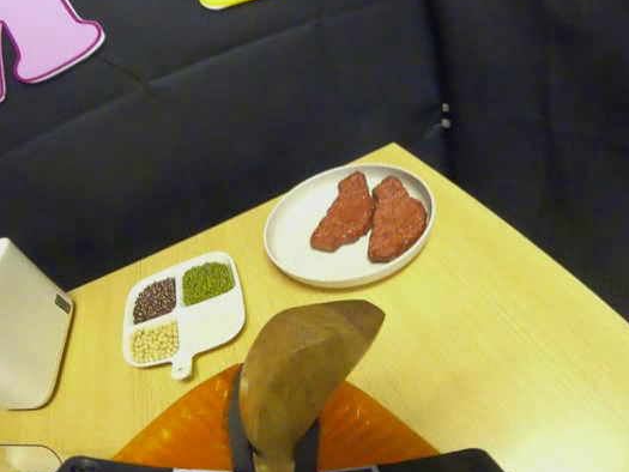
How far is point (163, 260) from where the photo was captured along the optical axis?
1.719 ft

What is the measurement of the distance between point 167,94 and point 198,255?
0.926 feet

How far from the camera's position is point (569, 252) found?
721 mm

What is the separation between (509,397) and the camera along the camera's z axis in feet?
0.833

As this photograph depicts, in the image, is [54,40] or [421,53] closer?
[54,40]

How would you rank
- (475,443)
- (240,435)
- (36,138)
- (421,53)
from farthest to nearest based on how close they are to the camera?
1. (421,53)
2. (36,138)
3. (475,443)
4. (240,435)

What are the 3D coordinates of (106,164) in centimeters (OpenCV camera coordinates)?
(-32.5, -12.2, 52.8)

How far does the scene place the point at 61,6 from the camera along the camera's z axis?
0.361m

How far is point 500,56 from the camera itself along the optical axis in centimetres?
58.0

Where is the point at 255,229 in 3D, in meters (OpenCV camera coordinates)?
(-0.079, -0.010, 0.518)

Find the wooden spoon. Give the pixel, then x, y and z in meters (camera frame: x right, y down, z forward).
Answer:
[301,380], at (-0.003, 0.044, 0.096)

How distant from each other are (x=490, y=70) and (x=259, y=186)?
51.3 cm

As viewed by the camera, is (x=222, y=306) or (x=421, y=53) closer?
(x=222, y=306)

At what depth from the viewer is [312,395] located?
0.097m

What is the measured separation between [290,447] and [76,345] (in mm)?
480

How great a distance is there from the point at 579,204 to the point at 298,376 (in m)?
0.775

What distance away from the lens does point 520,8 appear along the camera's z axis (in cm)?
47.6

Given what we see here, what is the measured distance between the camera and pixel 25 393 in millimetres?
328
